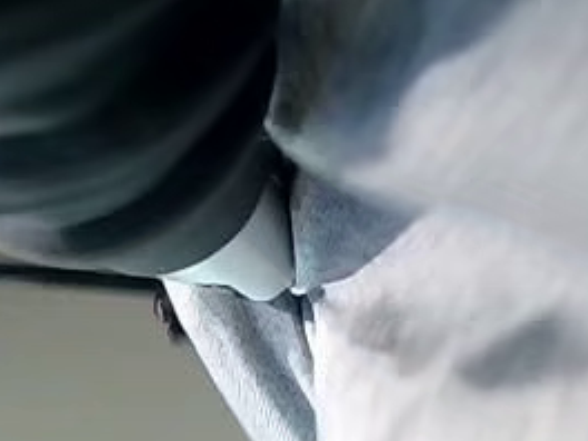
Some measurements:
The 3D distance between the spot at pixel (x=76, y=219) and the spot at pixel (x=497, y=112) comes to 4cm.
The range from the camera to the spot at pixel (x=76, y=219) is 7cm.
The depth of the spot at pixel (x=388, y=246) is 9cm.
